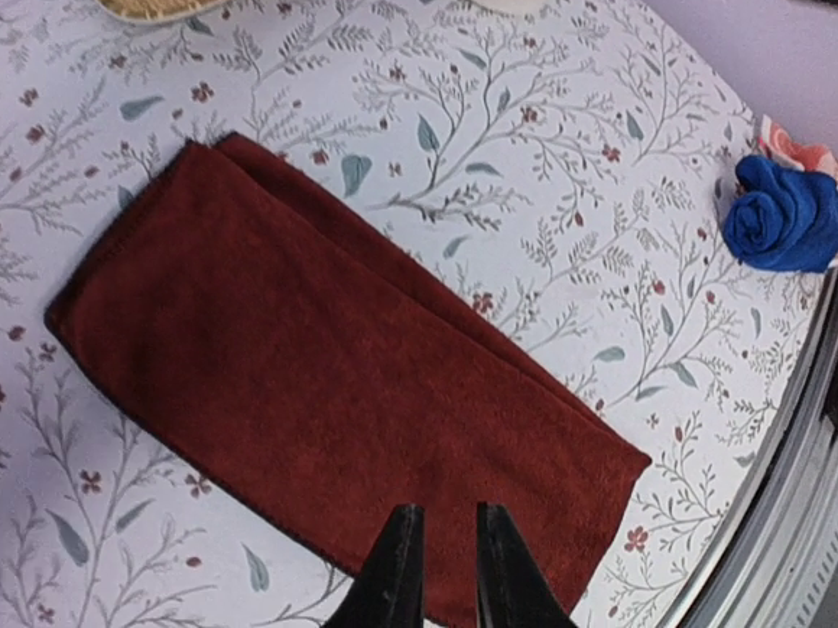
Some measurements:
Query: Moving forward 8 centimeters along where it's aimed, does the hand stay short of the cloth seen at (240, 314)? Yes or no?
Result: yes
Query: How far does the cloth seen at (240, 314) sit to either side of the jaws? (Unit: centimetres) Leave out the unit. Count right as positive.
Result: -11.0
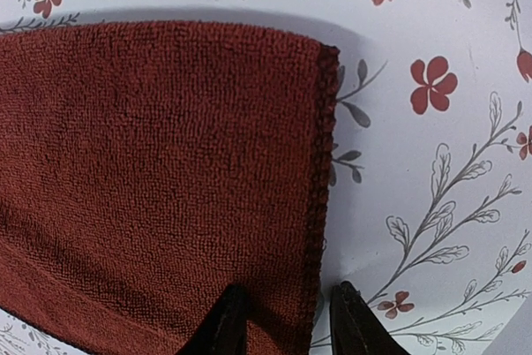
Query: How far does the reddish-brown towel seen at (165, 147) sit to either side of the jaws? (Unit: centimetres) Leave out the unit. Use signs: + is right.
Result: -3.4
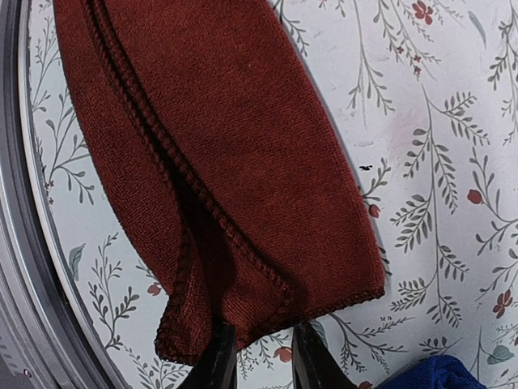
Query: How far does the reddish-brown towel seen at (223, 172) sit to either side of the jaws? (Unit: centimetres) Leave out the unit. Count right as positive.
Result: -1.7
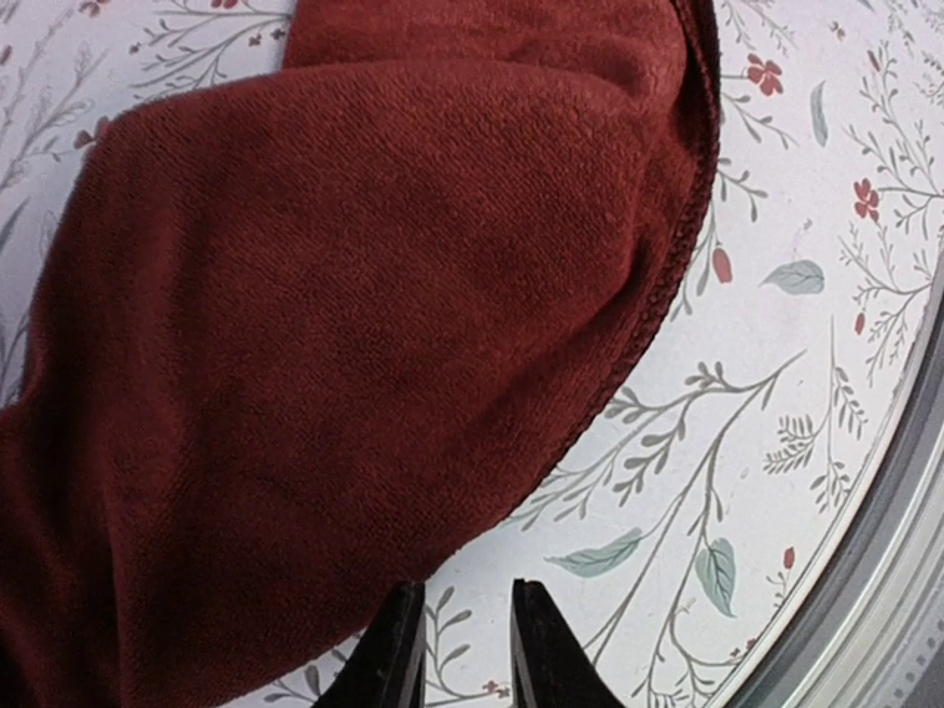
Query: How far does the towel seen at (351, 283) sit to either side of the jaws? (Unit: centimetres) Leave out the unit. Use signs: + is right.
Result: -2.5
